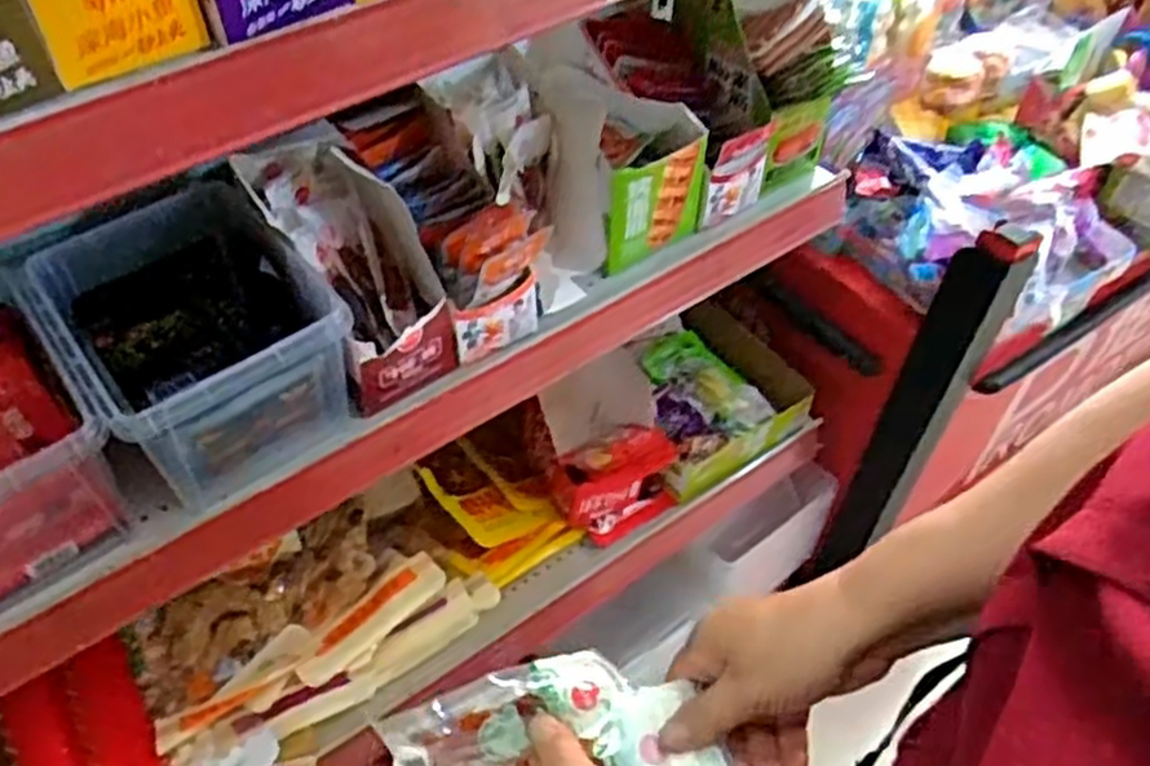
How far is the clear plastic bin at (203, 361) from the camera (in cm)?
64.9
